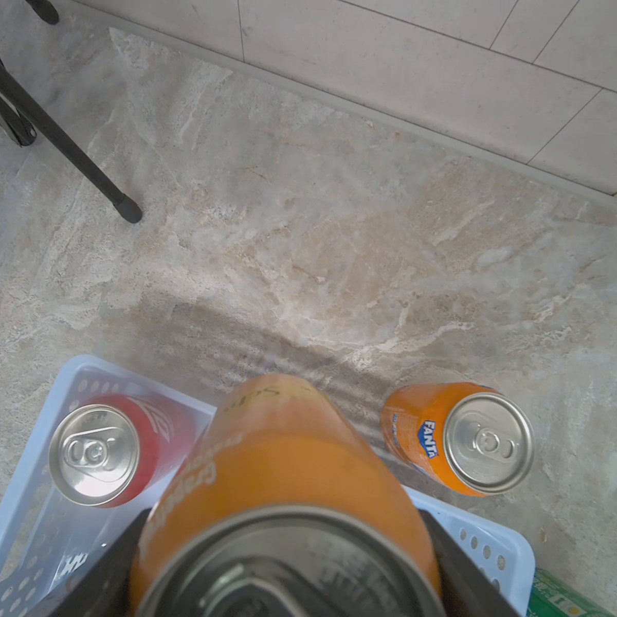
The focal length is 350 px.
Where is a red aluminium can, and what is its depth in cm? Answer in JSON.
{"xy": [123, 440], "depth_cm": 20.9}
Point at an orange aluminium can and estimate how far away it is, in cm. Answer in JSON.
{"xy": [455, 429], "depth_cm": 20.7}
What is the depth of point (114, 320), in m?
0.342
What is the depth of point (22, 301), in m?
0.348
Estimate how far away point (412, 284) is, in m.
0.341
